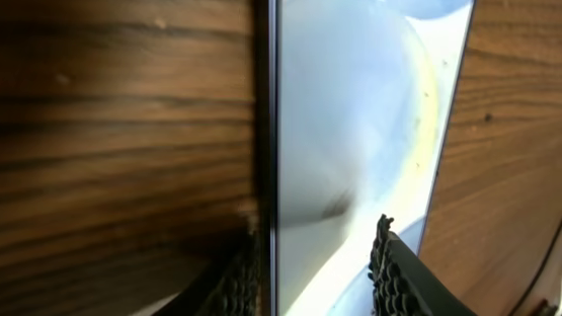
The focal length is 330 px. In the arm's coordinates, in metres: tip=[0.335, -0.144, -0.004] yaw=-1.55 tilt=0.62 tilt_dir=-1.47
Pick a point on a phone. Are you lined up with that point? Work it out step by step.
Phone: at (362, 33)
Spot straight below the gripper: (289, 238)
Error right in the image ≈ 0.023 m
Error up in the image ≈ 0.059 m
Image right, in the arm's axes = (cos(yaw), sin(yaw)) = (cos(-1.55), sin(-1.55)) = (0.021, -1.000)
Image up, in the arm's axes = (-sin(yaw), cos(yaw)) = (1.000, 0.021)
Move = error right × image right + error up × image up = 0.023 × (0.021, -1.000) + 0.059 × (1.000, 0.021) = (0.059, -0.022) m
Goal = tip + move = (0.335, -0.144) + (0.059, -0.022) = (0.394, -0.166) m
Distance to move = √(0.059² + (-0.022)²) = 0.063 m
Lined up (within 0.02 m)? 0.063 ≥ 0.02, so no
